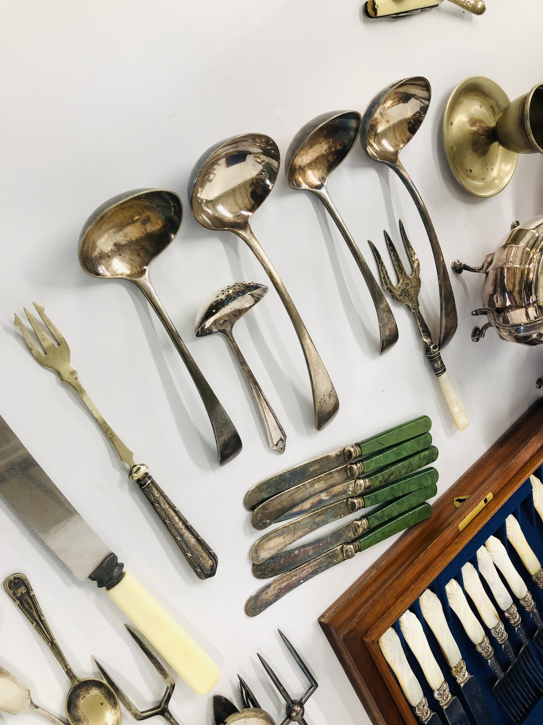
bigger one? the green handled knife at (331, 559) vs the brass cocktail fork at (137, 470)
The brass cocktail fork wins.

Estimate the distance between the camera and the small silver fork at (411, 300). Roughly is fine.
43 cm or so.

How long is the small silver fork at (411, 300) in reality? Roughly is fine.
I'd guess 15 cm.

